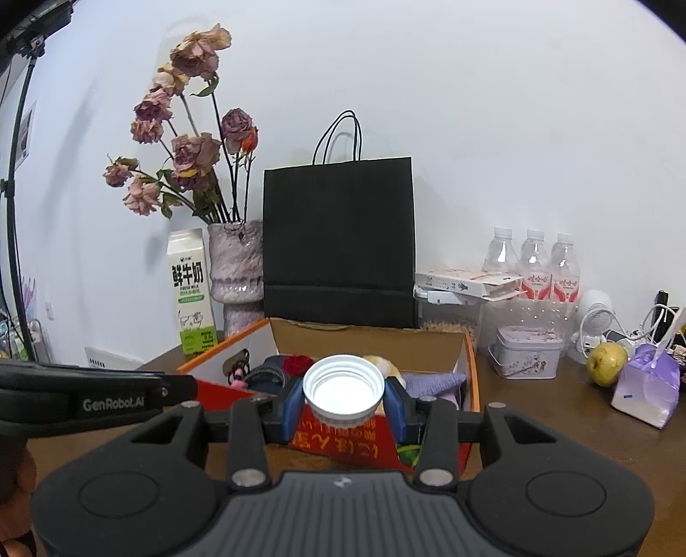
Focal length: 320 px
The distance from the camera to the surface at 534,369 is 0.420 m.
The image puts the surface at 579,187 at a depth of 0.435 m.
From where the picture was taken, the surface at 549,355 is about 0.410 m away.
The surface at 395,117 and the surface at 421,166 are 0.107 m apart.
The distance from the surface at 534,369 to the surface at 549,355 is 0.032 m.
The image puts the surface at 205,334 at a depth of 0.562 m.
